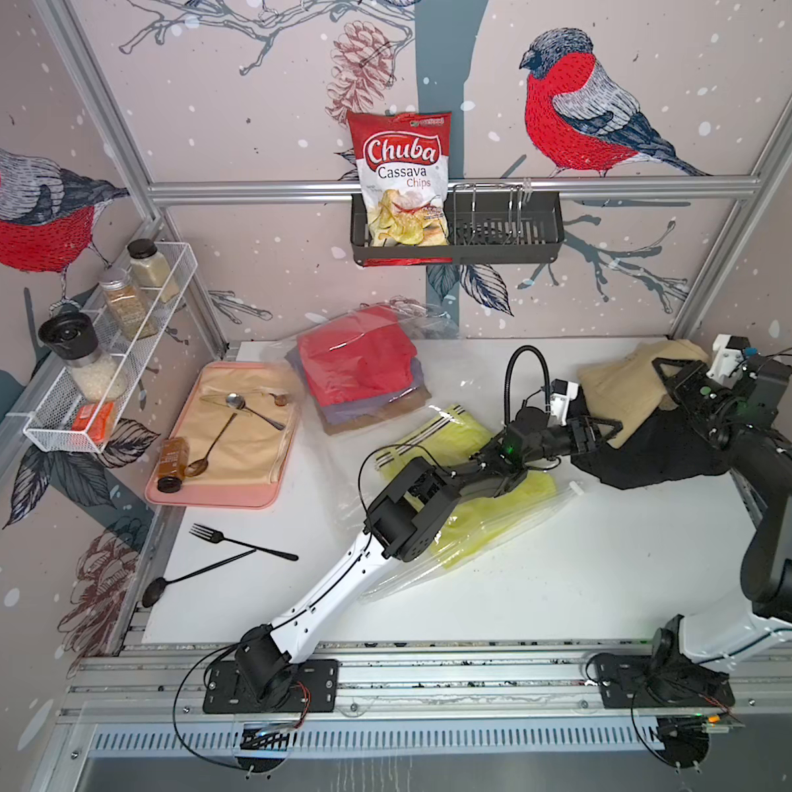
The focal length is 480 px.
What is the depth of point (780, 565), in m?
0.466
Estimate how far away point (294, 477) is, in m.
0.981
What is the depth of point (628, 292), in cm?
120.1
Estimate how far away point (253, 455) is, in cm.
101.7
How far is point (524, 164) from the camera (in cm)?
95.1
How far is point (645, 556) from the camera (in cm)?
88.4
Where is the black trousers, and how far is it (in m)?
(664, 449), 0.956 m
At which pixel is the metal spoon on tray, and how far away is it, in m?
(239, 404), 1.095 m
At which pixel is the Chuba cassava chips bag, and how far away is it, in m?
(404, 176), 0.838 m
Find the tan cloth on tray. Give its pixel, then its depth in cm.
(241, 420), 107.8 cm
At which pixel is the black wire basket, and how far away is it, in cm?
(490, 224), 109.4 cm
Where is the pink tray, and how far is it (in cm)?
(231, 445), 103.3 cm
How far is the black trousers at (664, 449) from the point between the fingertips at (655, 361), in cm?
19.0
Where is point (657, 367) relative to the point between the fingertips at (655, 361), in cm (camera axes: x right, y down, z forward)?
-0.7, 1.3, -2.1
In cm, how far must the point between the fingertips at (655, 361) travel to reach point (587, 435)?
19.1
